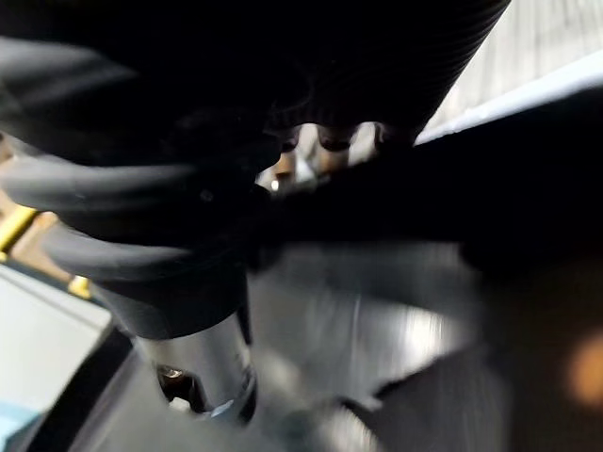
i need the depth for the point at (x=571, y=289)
I'd estimate 83mm.
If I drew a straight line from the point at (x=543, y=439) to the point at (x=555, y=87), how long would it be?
They're about 107mm apart.
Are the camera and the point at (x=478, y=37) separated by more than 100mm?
no
